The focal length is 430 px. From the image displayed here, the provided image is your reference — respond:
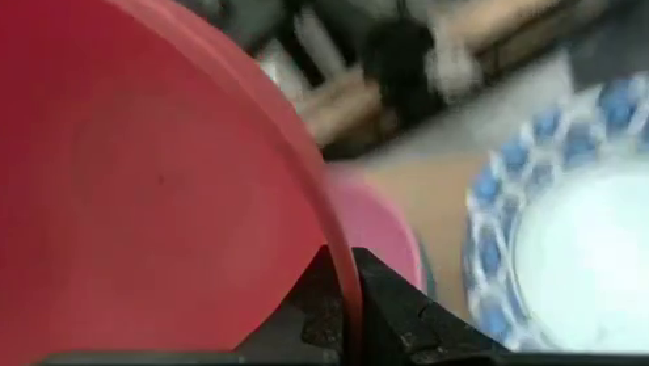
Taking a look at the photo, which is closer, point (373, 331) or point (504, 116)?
point (373, 331)

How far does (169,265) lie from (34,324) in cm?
5.2

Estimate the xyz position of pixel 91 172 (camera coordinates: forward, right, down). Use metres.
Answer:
(0.135, -0.076, -0.003)

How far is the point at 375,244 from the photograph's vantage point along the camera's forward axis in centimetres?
28.6

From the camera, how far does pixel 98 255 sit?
141 mm

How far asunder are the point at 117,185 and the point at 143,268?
0.096 feet

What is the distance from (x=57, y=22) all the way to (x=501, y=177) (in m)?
0.23

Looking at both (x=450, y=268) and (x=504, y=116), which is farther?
(x=504, y=116)

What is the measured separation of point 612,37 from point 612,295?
15.47 inches

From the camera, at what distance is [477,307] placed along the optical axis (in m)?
0.23

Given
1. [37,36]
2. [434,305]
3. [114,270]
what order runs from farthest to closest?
1. [114,270]
2. [37,36]
3. [434,305]

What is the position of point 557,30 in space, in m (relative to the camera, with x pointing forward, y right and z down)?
(0.531, 0.284, -0.185)

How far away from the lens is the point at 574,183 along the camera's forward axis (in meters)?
0.26

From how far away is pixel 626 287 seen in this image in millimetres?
238

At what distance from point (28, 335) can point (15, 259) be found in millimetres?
26

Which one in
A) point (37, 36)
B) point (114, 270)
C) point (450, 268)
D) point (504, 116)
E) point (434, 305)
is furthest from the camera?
point (504, 116)

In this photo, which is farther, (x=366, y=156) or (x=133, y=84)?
(x=366, y=156)

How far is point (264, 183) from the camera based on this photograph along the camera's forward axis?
12.1 cm

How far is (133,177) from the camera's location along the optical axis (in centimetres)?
13.3

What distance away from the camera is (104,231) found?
5.49 inches

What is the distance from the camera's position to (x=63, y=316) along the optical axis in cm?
14.0

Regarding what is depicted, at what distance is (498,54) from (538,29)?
51mm

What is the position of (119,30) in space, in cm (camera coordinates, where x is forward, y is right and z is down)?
(10.7, -5.3, -3.9)
